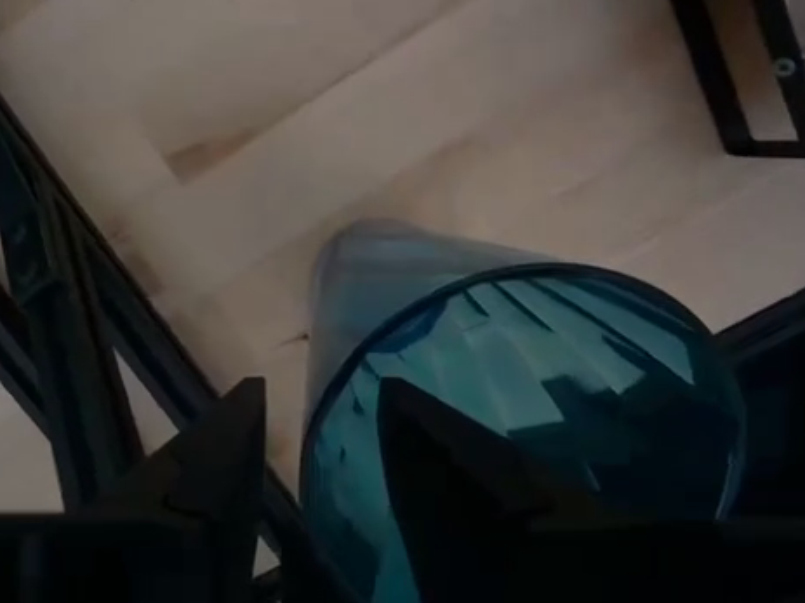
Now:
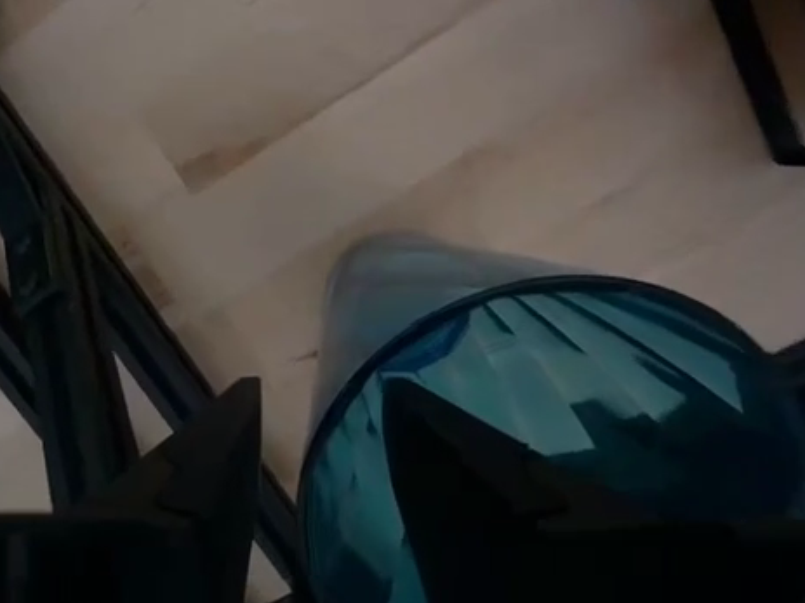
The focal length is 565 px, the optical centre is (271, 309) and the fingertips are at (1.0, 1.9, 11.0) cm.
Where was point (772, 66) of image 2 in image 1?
[724, 63]
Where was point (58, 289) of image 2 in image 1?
[56, 279]
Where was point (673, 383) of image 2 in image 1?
[634, 360]
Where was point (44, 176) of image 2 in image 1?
[35, 167]
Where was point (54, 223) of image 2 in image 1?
[49, 213]
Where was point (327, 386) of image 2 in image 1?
[320, 370]
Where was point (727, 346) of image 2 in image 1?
[681, 327]
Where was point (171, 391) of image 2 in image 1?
[168, 382]
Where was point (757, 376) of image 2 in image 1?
[705, 354]
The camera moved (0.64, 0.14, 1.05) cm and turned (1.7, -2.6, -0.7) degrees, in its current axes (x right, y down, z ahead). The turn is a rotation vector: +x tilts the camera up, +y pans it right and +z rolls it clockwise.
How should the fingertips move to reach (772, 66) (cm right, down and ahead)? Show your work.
In image 1: (724, 63)
Lens distortion: small, but the point shifts too little to triangulate reliably
Depth ≈ 21.8 cm
Right of the camera ≈ 19.6 cm
Down from the camera ≈ -9.5 cm
From the fingertips = (right, down, depth) - fingertips = (19.6, -9.5, 21.8) - (1.0, 1.9, 11.0) = (18.6, -11.4, 10.8) cm
Between the fingers? no
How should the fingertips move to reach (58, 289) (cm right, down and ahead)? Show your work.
In image 1: (56, 279)
Lens distortion: small
Corrected for the turn = (56, 279) rotated by (-1.7, 2.6, 0.7) degrees = (85, 294)
Shift in x = 85 - 58 = 27 px
Pixels from centre = 85 - 271 = -186 px
Depth = (focal length · move right - pixels from centre · move ahead) / shift = (565 · 0.64 - (-186) · 1.05) / 27 = (361.6 - (-195.3)) / 27 = 556.9 / 27 = 20.6 cm
Right of the camera = (x - centre x) · depth / focal length = (58 - 271) · 20.6 / 565 = -7.8 cm
Down from the camera = (y - centre y) · depth / focal length = (289 - 309) · 20.6 / 565 = -0.7 cm
From the fingertips = (right, down, depth) - fingertips = (-7.8, -0.7, 20.6) - (1.0, 1.9, 11.0) = (-8.8, -2.6, 9.6) cm
Between the fingers? no
